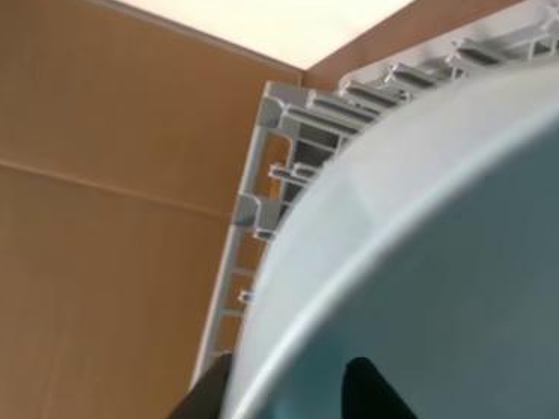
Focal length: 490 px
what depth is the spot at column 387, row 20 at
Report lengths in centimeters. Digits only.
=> 48.5
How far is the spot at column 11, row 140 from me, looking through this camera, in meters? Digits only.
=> 0.550
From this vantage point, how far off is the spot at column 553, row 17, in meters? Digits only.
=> 0.169
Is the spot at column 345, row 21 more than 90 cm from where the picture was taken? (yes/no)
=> no
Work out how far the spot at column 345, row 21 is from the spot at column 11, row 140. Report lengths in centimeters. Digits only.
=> 39.0
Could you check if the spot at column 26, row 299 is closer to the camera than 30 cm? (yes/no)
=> no
